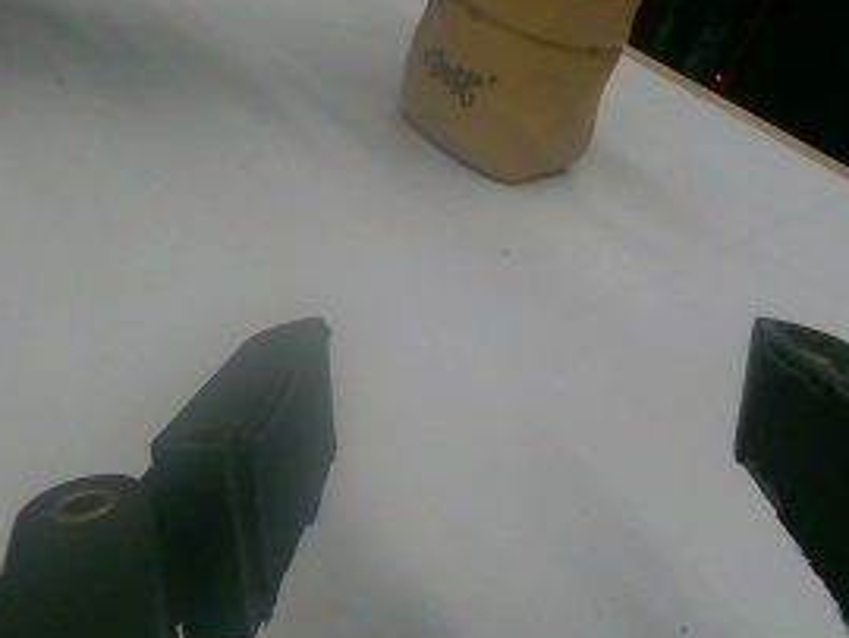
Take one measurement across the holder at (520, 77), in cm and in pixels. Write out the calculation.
True size: about 7.6 cm
Opposite edges: (421, 22), (601, 88)
Size in the image = sqrt((601 - 421)^2 + (88 - 22)^2) = 192 px
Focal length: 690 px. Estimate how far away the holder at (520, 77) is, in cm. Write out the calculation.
Depth = focal length * true size / size in the image = 690 * 7.6 / 192 = 27.3 cm
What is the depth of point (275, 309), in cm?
18.6
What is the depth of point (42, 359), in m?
0.153
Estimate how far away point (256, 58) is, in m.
0.309
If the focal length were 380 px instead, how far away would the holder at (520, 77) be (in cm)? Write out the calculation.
Depth = focal length * true size / size in the image = 380 * 7.6 / 192 = 15.0 cm
